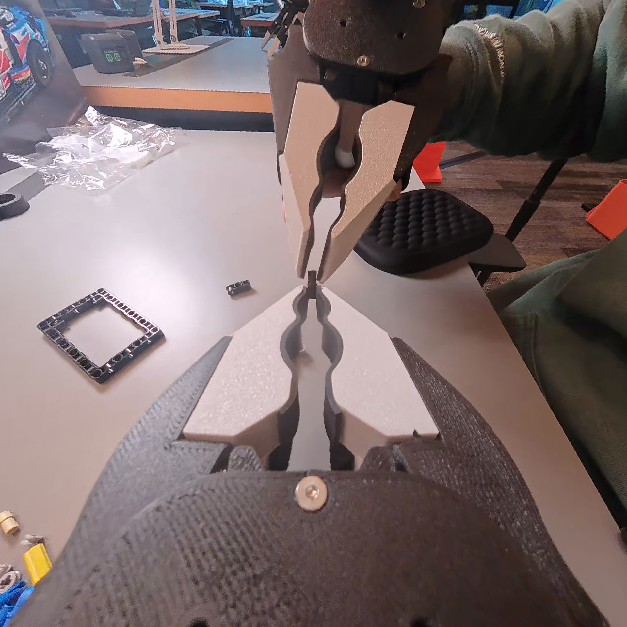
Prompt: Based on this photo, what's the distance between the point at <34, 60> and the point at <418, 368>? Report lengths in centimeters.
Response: About 70.8 cm

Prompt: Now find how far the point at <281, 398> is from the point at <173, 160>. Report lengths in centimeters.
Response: About 53.7 cm

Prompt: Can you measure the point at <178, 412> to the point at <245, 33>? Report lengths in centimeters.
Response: About 578.1 cm

